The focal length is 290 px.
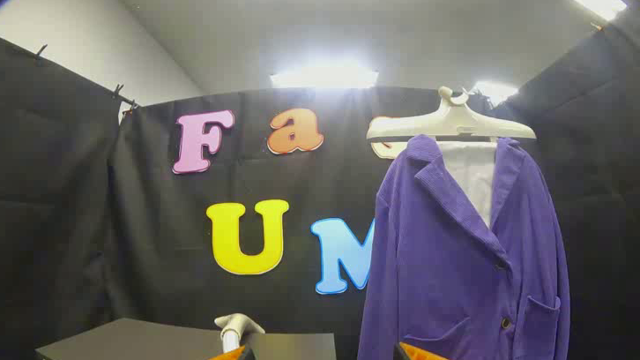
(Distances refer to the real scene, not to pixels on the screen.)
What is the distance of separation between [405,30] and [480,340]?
9.393 ft

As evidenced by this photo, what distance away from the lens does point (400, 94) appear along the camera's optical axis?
1.302 meters

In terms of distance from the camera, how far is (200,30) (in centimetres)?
225.6

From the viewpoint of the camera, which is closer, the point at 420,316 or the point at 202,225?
the point at 420,316

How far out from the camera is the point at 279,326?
2.913 feet

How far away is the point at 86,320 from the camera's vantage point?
649 mm

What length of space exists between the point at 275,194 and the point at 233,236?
0.239 meters

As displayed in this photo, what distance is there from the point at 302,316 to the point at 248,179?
2.047 ft

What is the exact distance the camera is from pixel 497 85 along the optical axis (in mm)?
2824

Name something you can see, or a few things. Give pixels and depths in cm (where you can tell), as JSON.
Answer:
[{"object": "purple corduroy jacket", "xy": [467, 273], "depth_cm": 41.3}, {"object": "white hanger", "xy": [452, 123]}]

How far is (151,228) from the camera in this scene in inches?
37.86

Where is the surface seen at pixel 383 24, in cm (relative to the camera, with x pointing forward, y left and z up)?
(229.9, -57.4, 171.0)

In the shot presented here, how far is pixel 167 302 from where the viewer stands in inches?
33.92

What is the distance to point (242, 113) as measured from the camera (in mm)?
1216

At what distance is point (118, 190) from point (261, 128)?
663 millimetres

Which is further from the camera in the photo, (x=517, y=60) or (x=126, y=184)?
(x=517, y=60)

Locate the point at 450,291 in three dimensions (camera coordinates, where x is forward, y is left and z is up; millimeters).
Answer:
(407, -218, -203)

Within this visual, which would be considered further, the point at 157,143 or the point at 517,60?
the point at 517,60
